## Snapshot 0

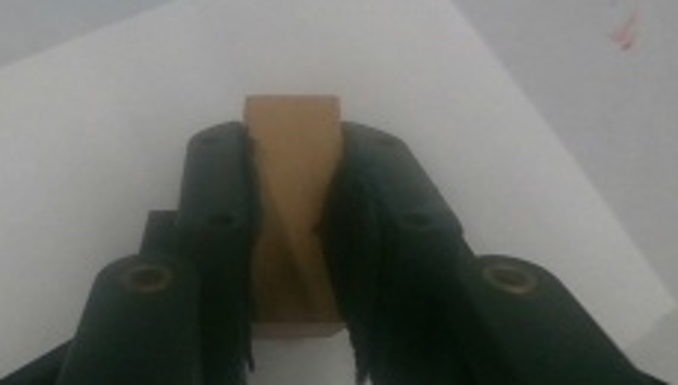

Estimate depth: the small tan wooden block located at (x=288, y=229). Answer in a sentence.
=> In camera coordinates, the small tan wooden block located at (x=288, y=229) has a depth of 0.097 m.
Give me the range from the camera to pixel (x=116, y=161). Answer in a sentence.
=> From the viewpoint of this photo, pixel (x=116, y=161) is 0.119 m away.
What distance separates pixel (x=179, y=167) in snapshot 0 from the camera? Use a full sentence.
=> The distance between the camera and pixel (x=179, y=167) in snapshot 0 comes out to 0.122 m.
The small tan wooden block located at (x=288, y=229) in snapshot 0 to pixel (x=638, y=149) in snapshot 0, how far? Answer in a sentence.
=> Between the small tan wooden block located at (x=288, y=229) in snapshot 0 and pixel (x=638, y=149) in snapshot 0, the distance is 0.089 m.
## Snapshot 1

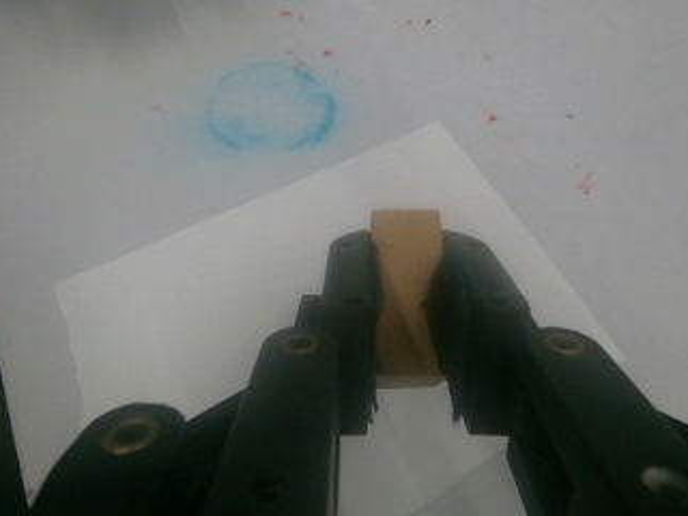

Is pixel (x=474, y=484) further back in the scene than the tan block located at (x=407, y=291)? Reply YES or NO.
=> YES
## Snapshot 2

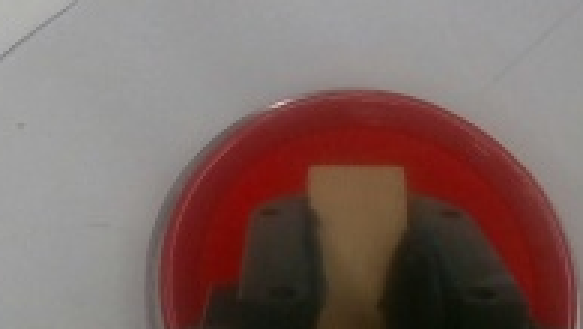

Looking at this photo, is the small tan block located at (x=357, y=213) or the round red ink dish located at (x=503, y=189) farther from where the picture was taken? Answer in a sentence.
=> Of the small tan block located at (x=357, y=213) and the round red ink dish located at (x=503, y=189), the one farther from the camera is the round red ink dish.
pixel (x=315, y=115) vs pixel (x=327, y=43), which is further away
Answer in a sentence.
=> Of pixel (x=315, y=115) and pixel (x=327, y=43), the more distant from the viewpoint is pixel (x=327, y=43).
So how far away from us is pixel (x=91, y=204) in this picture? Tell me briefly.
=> Pixel (x=91, y=204) lies at roughly 0.134 m from the camera.
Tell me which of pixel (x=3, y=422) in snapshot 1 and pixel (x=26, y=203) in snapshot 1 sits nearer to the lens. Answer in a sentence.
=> Weighing pixel (x=3, y=422) in snapshot 1 against pixel (x=26, y=203) in snapshot 1 for camera distance, the nearer is pixel (x=3, y=422) in snapshot 1.
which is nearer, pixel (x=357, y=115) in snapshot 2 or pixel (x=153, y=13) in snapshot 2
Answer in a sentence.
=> The nearer to the camera, of pixel (x=357, y=115) in snapshot 2 and pixel (x=153, y=13) in snapshot 2, is pixel (x=357, y=115) in snapshot 2.
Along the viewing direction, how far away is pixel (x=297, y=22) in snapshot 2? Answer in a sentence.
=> The z-distance from the camera to pixel (x=297, y=22) in snapshot 2 is 0.158 m.
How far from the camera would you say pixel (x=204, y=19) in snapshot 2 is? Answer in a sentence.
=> The distance from the camera to pixel (x=204, y=19) in snapshot 2 is 0.156 m.
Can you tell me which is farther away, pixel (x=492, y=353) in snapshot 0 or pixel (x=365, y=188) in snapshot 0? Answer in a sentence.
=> Of pixel (x=492, y=353) in snapshot 0 and pixel (x=365, y=188) in snapshot 0, the one farther from the camera is pixel (x=365, y=188) in snapshot 0.
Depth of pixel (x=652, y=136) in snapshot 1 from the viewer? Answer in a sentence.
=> Seen from the camera, pixel (x=652, y=136) in snapshot 1 lies at a depth of 0.178 m.
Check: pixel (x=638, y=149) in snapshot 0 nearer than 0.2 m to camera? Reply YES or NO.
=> YES
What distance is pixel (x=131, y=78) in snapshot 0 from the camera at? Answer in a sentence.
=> The camera sees pixel (x=131, y=78) in snapshot 0 at a depth of 0.126 m.
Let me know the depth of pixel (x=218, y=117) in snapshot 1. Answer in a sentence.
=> The distance from the camera to pixel (x=218, y=117) in snapshot 1 is 0.175 m.
